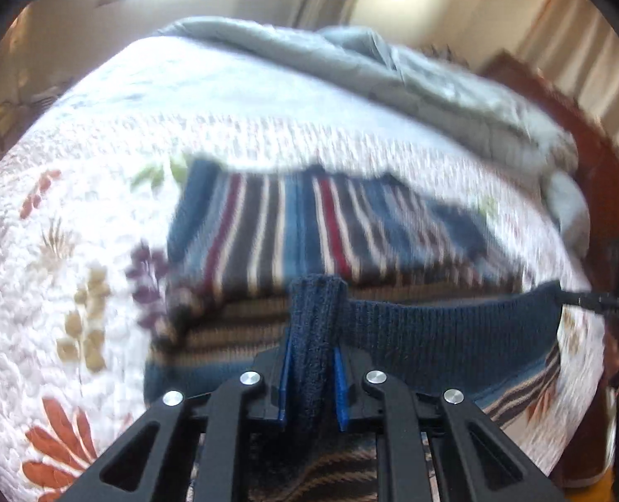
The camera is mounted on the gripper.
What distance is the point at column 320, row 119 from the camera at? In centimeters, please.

51.5 cm

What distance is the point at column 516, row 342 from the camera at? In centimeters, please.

17.2 cm

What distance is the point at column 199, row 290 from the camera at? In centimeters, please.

17.0 cm

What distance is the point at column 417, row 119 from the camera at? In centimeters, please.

69.4 cm

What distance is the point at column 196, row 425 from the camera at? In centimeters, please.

5.8 cm

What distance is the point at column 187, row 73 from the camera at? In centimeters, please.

53.9 cm

